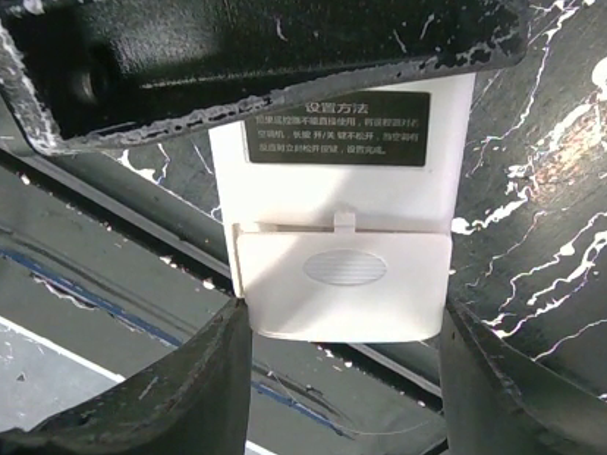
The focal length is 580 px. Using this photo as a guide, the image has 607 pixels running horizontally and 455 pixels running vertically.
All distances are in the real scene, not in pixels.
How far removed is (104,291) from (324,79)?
304mm

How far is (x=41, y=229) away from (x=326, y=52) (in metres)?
0.30

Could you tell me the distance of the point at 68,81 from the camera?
9.4cm

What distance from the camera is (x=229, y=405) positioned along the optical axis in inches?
4.20

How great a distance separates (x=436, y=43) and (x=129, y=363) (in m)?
0.36

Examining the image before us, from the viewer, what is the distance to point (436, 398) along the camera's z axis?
374 millimetres

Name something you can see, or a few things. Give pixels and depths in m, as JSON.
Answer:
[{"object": "flat white-backed remote control", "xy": [345, 195], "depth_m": 0.125}]

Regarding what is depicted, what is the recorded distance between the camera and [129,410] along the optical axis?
80mm

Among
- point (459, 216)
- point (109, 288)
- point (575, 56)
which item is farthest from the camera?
point (109, 288)

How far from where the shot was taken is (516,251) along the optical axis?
0.29m

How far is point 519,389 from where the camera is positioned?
0.08 meters

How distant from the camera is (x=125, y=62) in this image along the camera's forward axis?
10.0 centimetres

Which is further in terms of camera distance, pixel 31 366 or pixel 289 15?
pixel 31 366

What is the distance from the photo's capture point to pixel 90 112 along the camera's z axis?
0.10 m

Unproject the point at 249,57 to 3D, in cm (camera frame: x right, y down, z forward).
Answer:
(-0.9, -2.8, 9.7)

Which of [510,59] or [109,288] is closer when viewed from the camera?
[510,59]

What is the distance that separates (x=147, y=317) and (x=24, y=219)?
0.09 metres

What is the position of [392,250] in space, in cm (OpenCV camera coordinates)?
(2.1, 0.5, 13.1)
